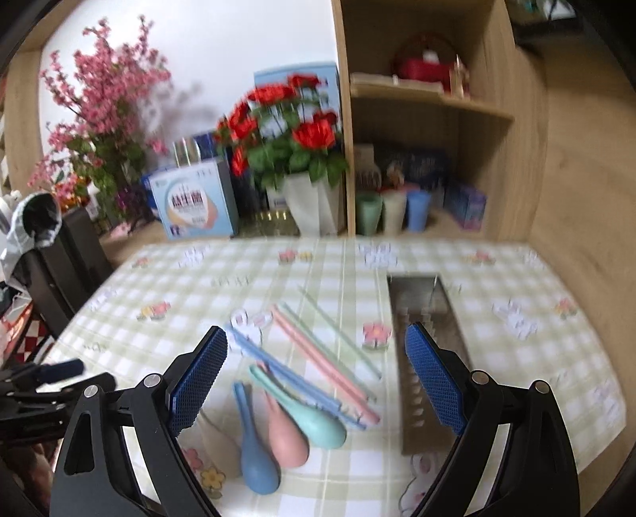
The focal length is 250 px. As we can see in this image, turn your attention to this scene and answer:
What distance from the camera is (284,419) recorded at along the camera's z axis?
0.238 metres

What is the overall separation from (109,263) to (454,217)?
1.278 metres

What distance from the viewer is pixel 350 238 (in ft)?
1.965

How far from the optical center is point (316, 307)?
1.343 ft

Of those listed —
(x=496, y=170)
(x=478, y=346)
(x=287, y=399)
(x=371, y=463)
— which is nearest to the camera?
(x=371, y=463)

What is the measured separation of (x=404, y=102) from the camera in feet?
2.152

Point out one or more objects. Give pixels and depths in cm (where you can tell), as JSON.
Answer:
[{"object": "blue-white box", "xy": [195, 203], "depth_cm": 68.3}, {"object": "black chair", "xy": [60, 259]}, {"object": "steel perforated tray", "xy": [412, 374]}]

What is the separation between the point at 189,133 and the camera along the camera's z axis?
819 millimetres

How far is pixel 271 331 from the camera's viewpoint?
0.371 meters

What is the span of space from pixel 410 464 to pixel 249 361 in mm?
255

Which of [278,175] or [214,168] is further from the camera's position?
[214,168]

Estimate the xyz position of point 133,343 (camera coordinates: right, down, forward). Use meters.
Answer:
(-0.335, 0.146, 0.349)

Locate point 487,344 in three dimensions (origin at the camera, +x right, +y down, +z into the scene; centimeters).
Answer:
(27.0, 12.3, 29.6)

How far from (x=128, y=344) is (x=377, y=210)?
0.627 meters

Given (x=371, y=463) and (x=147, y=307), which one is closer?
(x=371, y=463)

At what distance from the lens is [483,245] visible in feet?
1.731

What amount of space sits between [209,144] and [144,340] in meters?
0.619

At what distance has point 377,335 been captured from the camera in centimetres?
34.7
